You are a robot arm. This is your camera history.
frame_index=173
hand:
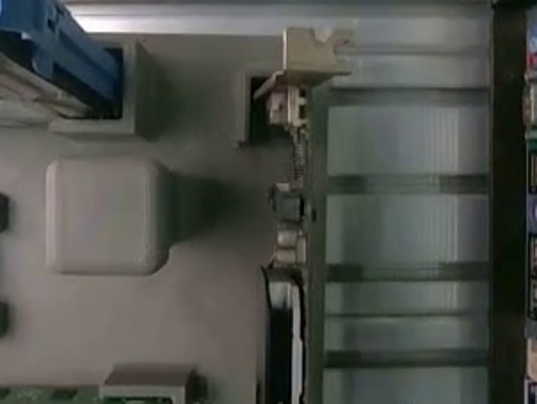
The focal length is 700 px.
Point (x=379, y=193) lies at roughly 31.7 centimeters from the camera.
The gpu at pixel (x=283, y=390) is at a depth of 23.6 centimeters.
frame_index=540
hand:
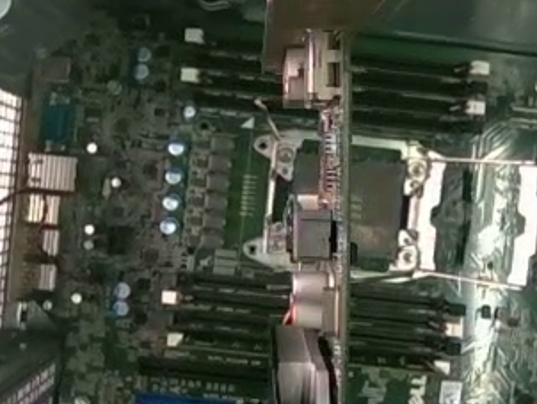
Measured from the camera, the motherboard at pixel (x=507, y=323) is 37.3 centimeters away.
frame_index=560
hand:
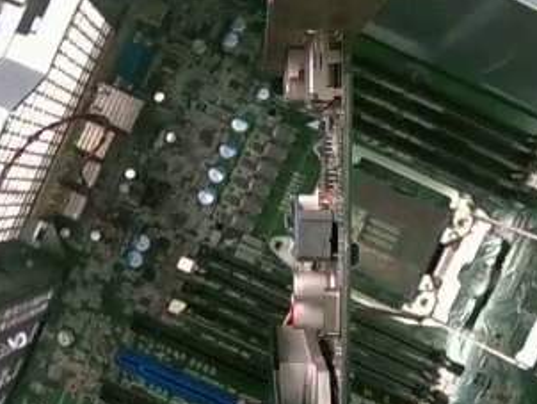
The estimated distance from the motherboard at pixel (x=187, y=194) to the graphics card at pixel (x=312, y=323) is 22.7 centimeters.
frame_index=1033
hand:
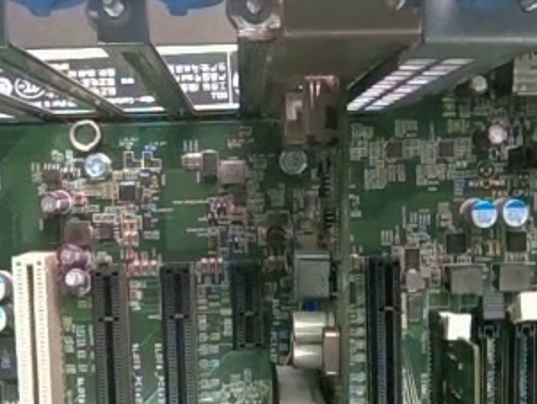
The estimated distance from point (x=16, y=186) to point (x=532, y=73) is 15.4 centimeters.
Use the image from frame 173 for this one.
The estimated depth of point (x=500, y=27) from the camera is 29.9 centimeters.
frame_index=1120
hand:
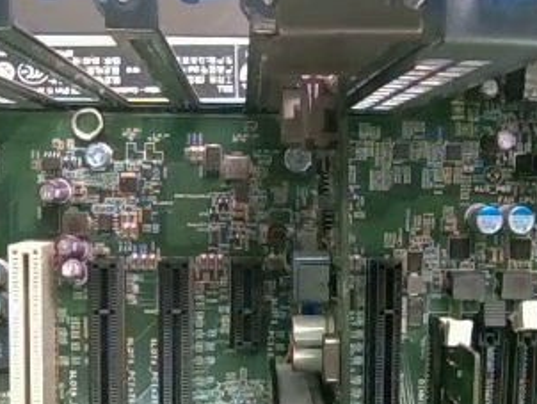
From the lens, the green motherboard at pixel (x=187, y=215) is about 20.8 centimeters away.
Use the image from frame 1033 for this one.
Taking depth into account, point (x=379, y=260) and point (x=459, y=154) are 4.1 centimeters apart.
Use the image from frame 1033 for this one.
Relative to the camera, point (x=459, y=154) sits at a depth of 21.4 centimeters.
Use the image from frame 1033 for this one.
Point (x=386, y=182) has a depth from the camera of 21.3 centimeters.
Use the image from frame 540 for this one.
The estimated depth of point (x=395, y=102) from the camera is 37.1 centimeters.
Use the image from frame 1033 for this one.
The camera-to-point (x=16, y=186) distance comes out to 20.9 centimeters.
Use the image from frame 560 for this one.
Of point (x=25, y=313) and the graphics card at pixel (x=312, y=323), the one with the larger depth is point (x=25, y=313).
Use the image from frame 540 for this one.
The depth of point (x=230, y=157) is 37.4 centimeters.
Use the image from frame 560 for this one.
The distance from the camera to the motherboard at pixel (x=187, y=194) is 37.3 centimeters.
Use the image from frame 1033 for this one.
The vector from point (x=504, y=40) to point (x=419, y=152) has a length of 11.0 centimeters.
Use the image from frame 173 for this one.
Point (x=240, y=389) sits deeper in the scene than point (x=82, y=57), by 9.0 centimeters.
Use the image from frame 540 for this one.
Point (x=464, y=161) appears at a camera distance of 35.1 centimeters.
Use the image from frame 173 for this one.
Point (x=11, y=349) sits 31.1 centimeters from the camera.
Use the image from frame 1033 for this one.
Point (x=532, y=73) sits 19.9 centimeters from the camera.
